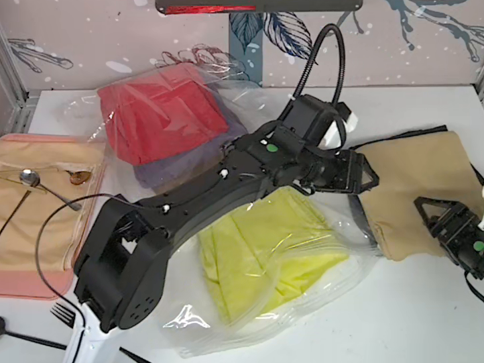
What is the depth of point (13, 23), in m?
1.13
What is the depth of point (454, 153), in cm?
99.4
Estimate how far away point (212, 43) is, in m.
1.20
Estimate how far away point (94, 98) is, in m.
1.14
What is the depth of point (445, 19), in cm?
115.7
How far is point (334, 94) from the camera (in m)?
0.79
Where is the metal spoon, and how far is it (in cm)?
(29, 176), 104.6 cm
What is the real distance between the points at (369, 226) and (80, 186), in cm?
60.0
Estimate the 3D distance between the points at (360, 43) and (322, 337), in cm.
69.3
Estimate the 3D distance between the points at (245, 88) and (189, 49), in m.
0.17
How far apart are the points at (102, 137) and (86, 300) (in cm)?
53.5
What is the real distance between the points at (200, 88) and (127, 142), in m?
0.21
